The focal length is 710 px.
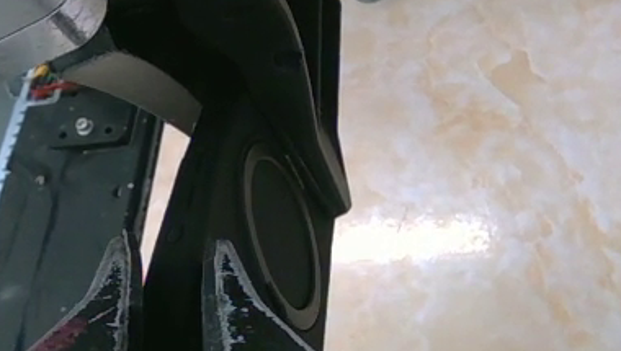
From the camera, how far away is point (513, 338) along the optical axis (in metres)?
0.388

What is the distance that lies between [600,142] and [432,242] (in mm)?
111

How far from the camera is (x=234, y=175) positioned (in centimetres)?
18.6

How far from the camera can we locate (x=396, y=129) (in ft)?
1.543

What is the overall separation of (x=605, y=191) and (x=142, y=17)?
31.8cm

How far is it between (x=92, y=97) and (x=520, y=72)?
1.016 ft

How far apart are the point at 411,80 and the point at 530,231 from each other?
0.130m

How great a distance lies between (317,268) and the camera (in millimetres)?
221

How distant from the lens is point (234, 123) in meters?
0.196

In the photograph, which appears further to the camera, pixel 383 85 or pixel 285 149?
pixel 383 85

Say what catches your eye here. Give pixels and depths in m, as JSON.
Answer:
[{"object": "case", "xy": [276, 204], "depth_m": 0.208}]

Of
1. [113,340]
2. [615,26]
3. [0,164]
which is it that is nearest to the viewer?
[113,340]

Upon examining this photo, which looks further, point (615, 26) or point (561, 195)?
point (615, 26)

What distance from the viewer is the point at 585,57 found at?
46.4cm

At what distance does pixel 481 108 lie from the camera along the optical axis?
0.463 meters

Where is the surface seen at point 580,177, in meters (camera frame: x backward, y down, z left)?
(-0.425, 0.001, -0.149)

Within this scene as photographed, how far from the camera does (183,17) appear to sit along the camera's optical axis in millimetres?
164

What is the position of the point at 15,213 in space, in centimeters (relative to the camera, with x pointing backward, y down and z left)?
(-50.2, 2.8, 22.1)
